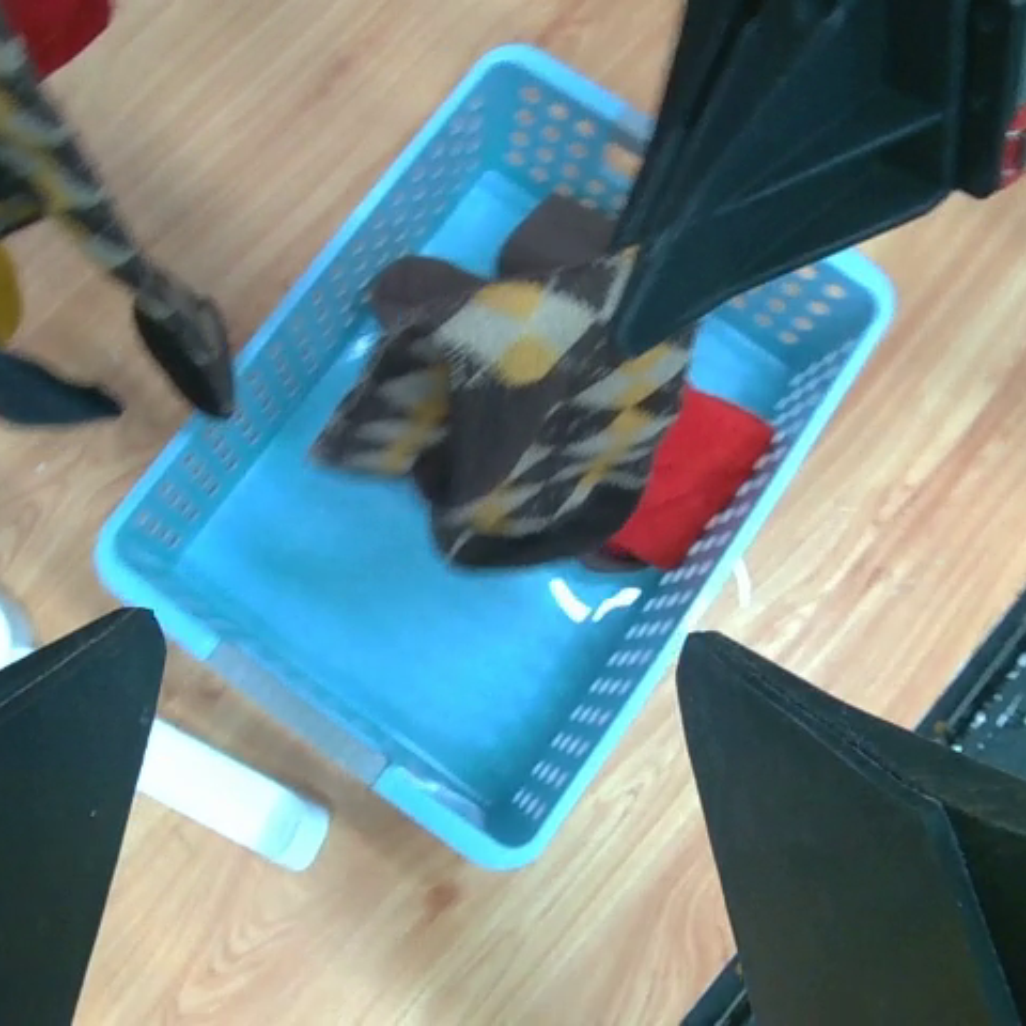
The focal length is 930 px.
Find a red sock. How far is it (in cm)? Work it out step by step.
Position in the image: (714, 443)
Opposite edges: (652, 565), (733, 407)
Size in the image = √((733 - 652)² + (565 - 407)²) = 178 px
True size ≈ 7.7 cm
Depth = focal length · true size / size in the image = 930 · 7.7 / 178 = 40.2 cm
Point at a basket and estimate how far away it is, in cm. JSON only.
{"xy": [462, 678], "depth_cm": 43.3}
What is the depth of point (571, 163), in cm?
43.8
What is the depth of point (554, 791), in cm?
35.8
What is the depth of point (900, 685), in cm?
43.9
